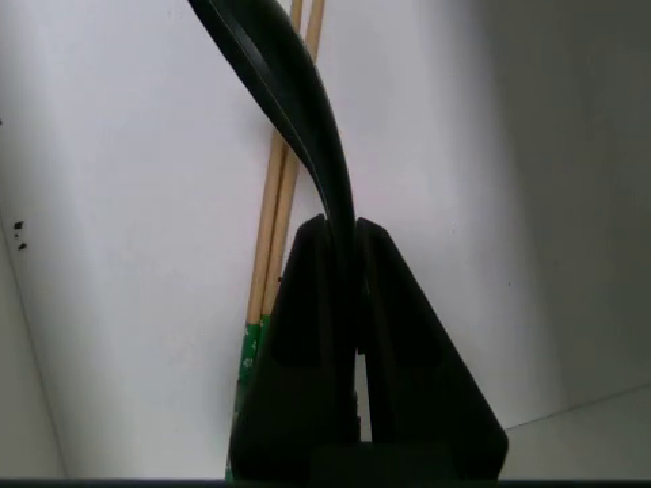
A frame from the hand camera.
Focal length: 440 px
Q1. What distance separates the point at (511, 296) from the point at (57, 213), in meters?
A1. 0.217 meters

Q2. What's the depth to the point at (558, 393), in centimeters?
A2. 22.3 centimeters

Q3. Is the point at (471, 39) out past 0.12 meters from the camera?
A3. yes

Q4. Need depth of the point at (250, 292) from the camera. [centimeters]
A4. 20.2 centimeters

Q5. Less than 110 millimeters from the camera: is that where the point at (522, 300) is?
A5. no

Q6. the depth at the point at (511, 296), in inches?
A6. 8.6 inches

